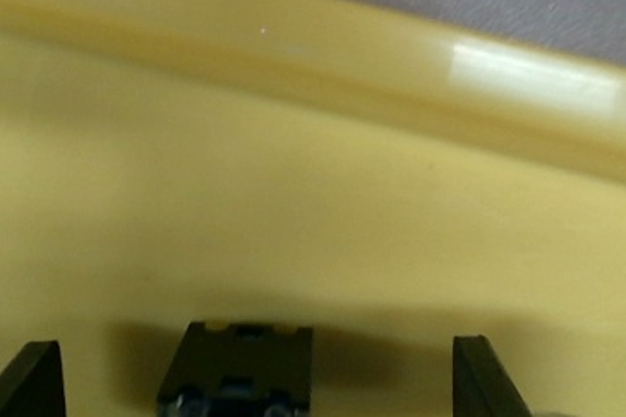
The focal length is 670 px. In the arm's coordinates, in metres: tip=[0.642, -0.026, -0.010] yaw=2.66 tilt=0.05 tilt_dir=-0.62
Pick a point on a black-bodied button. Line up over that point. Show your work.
Black-bodied button: pixel (234, 414)
Spot straight below the gripper: (258, 352)
Gap right in the image ≈ -0.001 m
Gap up in the image ≈ 0.008 m, ignoring height (the point only appears below the landing spot because of the viewpoint)
Image right, in the arm's axes = (cos(yaw), sin(yaw)) = (cos(2.66), sin(2.66)) = (-0.886, 0.463)
Image up, in the arm's axes = (-sin(yaw), cos(yaw)) = (-0.463, -0.886)
Move = gap right × image right + gap up × image up = -0.001 × (-0.886, 0.463) + 0.008 × (-0.463, -0.886) = (-0.003, -0.008) m
Goal = tip + move = (0.642, -0.026) + (-0.003, -0.008) = (0.639, -0.034) m
Distance to move = √((-0.003)² + (-0.008)²) = 0.009 m
Lined up to begin with (within 0.02 m)? 0.009 < 0.02, so yes
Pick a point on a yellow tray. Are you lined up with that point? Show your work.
Yellow tray: pixel (264, 50)
Spot straight below the gripper: (258, 352)
Gap right in the image ≈ 0.006 m
Gap up in the image ≈ 0.075 m
Image right, in the arm's axes = (cos(yaw), sin(yaw)) = (cos(2.66), sin(2.66)) = (-0.886, 0.463)
Image up, in the arm's axes = (-sin(yaw), cos(yaw)) = (-0.463, -0.886)
Move = gap right × image right + gap up × image up = 0.006 × (-0.886, 0.463) + 0.075 × (-0.463, -0.886) = (-0.040, -0.064) m
Goal = tip + move = (0.642, -0.026) + (-0.040, -0.064) = (0.602, -0.090) m
Distance to move = √((-0.040)² + (-0.064)²) = 0.075 m
Lined up (within 0.02 m)? 0.075 ≥ 0.02, so no
